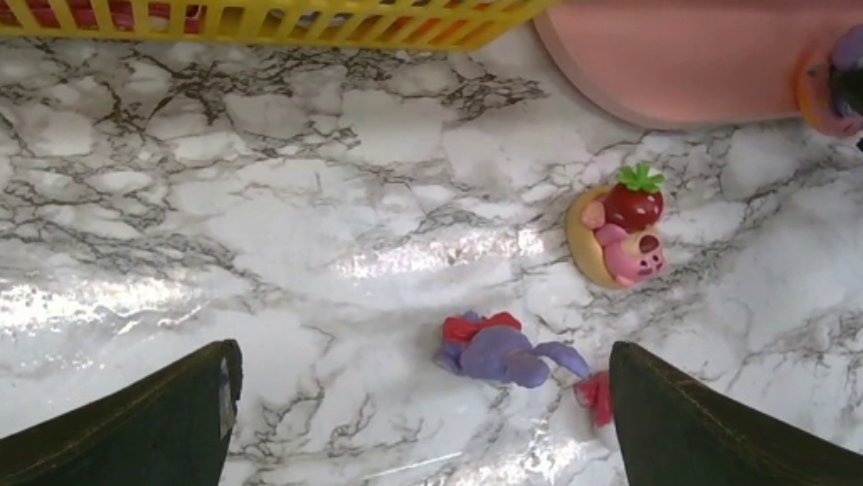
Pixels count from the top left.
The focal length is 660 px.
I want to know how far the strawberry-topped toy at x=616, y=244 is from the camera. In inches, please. 14.5 in
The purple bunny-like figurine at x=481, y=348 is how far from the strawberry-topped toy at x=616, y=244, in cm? 10.7 cm
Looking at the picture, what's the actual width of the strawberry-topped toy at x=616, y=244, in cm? 4.9 cm
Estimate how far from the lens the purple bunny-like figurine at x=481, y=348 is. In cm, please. 31.8 cm
